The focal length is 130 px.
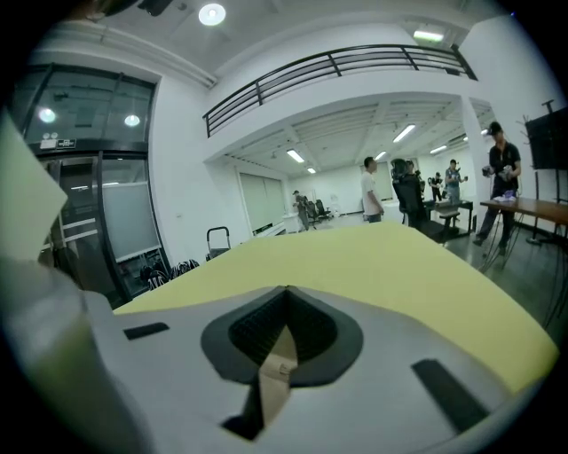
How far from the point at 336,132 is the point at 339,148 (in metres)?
1.221

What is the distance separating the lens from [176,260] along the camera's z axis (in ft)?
6.506

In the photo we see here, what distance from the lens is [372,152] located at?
4.686 m

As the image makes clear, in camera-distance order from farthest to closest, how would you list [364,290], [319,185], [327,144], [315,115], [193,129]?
[319,185], [327,144], [193,129], [315,115], [364,290]

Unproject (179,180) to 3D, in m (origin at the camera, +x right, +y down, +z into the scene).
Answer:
(-2.087, -0.832, 2.165)

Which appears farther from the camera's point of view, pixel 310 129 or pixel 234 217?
pixel 234 217

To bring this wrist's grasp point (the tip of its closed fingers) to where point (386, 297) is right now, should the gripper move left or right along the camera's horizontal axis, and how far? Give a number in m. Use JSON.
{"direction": "right", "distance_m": 0.201}

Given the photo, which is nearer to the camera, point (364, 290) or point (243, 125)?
point (364, 290)

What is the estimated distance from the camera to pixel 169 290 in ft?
1.193

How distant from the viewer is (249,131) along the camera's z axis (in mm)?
2125

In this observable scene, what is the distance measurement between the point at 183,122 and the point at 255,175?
9.317 ft

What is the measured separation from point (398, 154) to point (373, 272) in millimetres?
6509

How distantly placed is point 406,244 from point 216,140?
3.328 metres

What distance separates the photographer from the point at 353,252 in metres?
0.434

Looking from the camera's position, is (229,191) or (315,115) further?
(229,191)

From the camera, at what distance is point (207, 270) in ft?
1.704

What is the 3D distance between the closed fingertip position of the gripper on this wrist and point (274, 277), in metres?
0.307

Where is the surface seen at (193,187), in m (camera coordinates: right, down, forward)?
(-1.938, -0.743, 2.453)

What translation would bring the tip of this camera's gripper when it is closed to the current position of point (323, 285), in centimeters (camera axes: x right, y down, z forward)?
(9.8, 10.0, 19.4)

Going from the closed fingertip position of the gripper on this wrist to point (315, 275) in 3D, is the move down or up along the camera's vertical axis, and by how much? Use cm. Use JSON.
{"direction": "down", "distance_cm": 9.4}

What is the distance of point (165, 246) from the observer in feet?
6.285

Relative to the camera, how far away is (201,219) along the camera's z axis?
2.564 meters

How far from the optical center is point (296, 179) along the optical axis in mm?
6215

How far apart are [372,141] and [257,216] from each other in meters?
4.628

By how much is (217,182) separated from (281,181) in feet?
11.985

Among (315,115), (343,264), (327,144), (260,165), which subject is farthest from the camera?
(260,165)

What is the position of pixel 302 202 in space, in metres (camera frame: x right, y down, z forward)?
(0.604, -0.753, 4.930)
